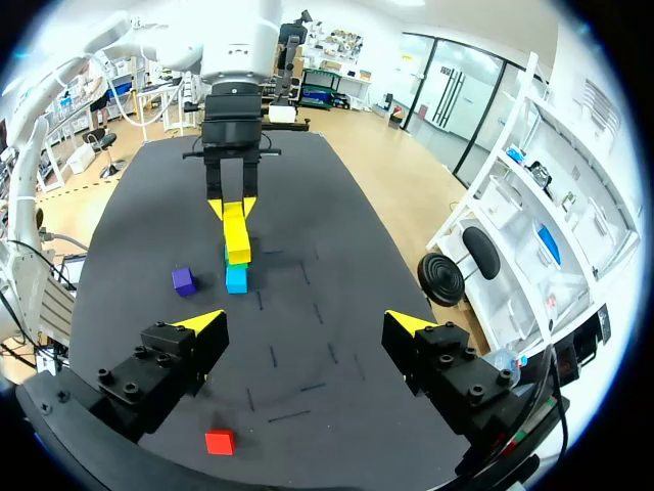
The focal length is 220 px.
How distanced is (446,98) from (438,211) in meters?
2.616

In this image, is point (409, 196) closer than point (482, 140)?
Yes

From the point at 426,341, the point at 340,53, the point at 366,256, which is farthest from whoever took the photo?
the point at 340,53

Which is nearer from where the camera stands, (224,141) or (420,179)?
(224,141)

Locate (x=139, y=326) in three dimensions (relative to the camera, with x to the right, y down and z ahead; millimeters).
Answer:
(-268, 137, 231)

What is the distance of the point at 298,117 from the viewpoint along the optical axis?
2939 mm

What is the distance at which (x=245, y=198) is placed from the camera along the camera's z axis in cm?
30.1

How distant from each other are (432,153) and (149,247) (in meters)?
4.102

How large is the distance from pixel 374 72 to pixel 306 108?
1.891 metres

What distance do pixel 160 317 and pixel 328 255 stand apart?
31.2 cm

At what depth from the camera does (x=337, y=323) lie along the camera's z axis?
31.5 cm

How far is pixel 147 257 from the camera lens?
0.309 m

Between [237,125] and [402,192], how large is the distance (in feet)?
7.001

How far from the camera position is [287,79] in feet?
6.261

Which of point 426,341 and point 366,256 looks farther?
point 366,256

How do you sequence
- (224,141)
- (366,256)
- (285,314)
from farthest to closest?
(366,256), (285,314), (224,141)

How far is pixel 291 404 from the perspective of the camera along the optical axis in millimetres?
222

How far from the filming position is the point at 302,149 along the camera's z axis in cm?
65.1

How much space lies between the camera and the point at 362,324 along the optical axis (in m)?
0.319

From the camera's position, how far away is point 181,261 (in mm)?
325

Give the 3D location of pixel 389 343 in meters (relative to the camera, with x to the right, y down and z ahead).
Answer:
(0.038, 0.052, 0.094)

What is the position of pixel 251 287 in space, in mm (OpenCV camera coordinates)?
(-97, 78, 326)

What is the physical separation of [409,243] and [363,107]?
3709mm
